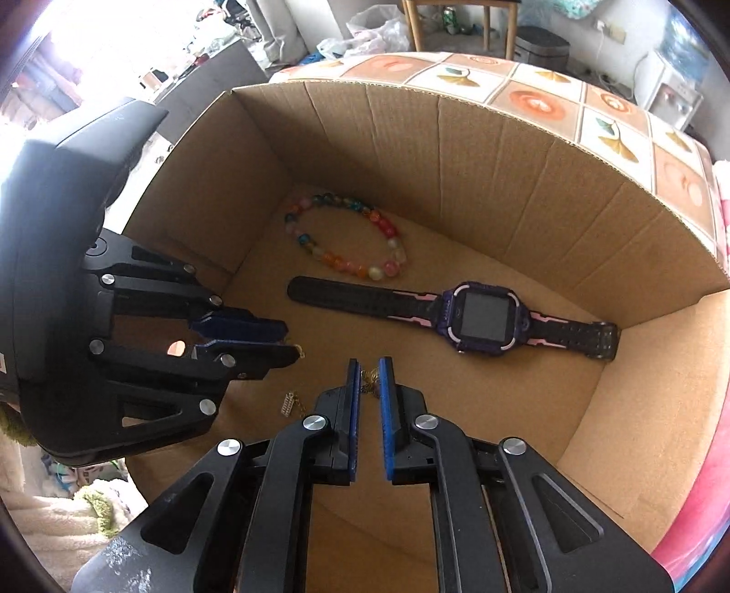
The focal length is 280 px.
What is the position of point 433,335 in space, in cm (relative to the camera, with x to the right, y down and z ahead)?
(3.7, 2.2, 17.2)

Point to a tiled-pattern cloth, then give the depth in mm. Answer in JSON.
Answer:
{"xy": [539, 100], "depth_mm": 204}

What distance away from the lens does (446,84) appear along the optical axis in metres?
0.231

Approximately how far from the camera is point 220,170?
15.7 cm

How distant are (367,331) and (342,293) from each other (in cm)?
3.1

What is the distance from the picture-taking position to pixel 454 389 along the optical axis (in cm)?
16.1

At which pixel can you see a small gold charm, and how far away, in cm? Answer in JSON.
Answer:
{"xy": [289, 403], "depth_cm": 18.1}

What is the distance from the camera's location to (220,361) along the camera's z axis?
4.28 inches

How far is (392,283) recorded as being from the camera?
0.185m

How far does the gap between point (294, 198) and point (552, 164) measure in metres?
0.198

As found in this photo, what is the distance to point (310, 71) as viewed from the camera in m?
0.295

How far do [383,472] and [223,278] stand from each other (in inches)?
7.52

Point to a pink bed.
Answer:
(703, 501)

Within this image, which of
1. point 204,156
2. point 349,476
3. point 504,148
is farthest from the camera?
point 204,156

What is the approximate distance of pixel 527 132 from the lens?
0.256 ft

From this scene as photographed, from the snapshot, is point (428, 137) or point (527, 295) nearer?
point (428, 137)

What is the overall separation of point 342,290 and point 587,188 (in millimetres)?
155

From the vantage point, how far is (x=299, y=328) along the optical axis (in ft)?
0.637

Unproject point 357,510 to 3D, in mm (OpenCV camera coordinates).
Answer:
(-11, 145, 153)

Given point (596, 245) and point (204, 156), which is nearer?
point (596, 245)
